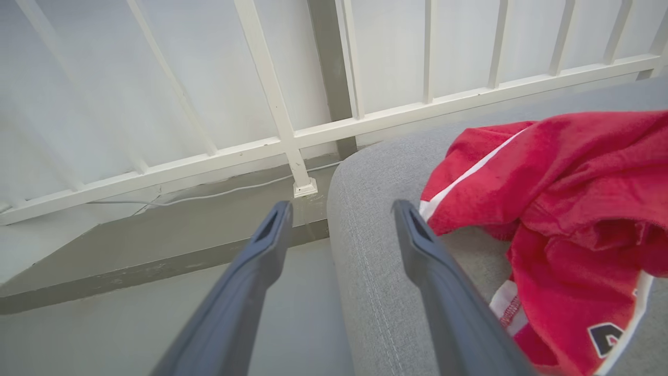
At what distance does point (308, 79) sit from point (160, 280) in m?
0.747

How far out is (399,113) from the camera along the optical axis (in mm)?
670

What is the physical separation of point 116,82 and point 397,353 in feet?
3.286

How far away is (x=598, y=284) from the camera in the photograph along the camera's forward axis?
136 millimetres

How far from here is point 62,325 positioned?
643 millimetres

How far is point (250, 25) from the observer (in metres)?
0.516

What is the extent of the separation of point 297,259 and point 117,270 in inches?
19.16

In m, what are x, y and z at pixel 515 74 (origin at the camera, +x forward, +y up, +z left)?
(0.731, 0.332, -0.531)

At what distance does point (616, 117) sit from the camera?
134 mm

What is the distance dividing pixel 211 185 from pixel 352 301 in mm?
804

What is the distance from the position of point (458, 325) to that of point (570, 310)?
13.8 centimetres

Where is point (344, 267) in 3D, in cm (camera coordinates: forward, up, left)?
(30.2, -9.5, -1.3)

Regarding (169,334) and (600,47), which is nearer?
(169,334)

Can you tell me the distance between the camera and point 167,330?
585 millimetres

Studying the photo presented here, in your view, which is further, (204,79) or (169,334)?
(204,79)

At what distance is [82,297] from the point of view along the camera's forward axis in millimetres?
700

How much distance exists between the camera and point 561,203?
0.145 m

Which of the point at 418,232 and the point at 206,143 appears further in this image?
the point at 206,143

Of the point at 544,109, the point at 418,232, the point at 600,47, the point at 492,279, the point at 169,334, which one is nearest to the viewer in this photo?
the point at 418,232

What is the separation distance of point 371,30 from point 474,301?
0.855 m

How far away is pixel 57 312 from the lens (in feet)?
2.223

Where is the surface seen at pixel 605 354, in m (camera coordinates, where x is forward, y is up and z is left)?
(0.124, -0.087, -0.141)

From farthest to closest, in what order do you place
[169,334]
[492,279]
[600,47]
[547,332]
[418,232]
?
[600,47] > [169,334] > [492,279] > [547,332] > [418,232]
